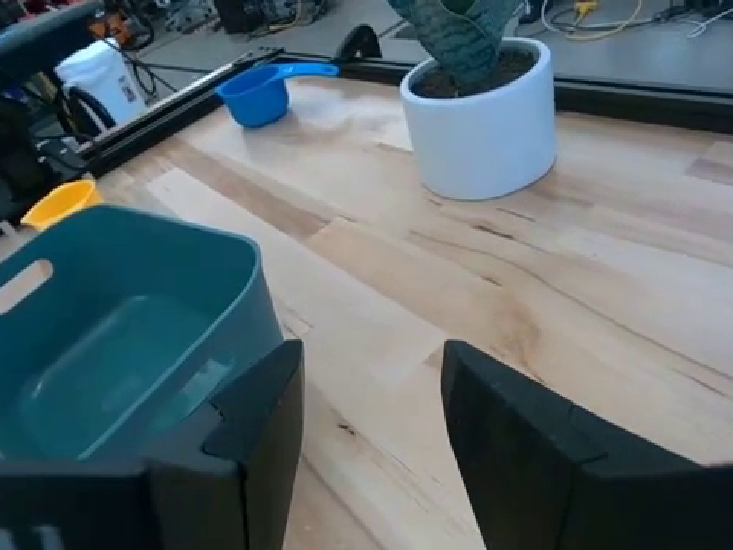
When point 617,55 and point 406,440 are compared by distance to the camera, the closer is point 406,440.
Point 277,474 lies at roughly 8 cm from the camera.
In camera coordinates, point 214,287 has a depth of 30 cm.
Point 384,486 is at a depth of 22 cm.
